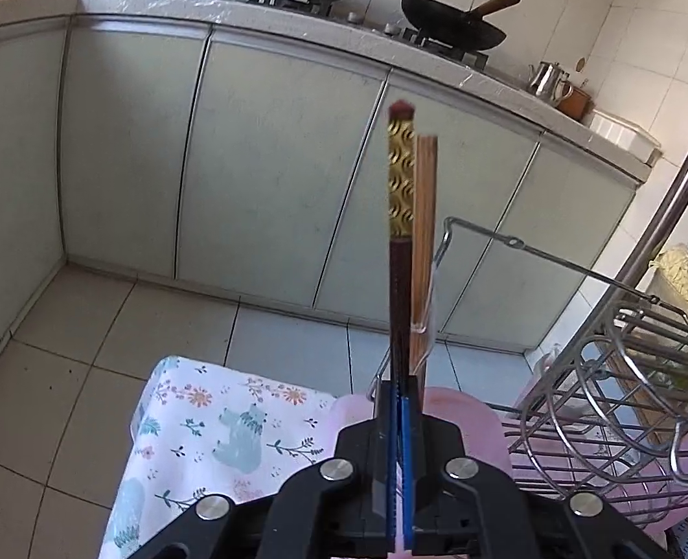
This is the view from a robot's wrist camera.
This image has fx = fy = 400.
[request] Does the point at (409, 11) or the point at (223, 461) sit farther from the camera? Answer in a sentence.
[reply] Of the point at (409, 11) and the point at (223, 461), the one farther from the camera is the point at (409, 11).
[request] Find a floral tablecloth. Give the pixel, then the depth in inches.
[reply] (215, 444), 10.9 in
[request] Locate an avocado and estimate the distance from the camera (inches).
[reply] I can't find the avocado in this picture.
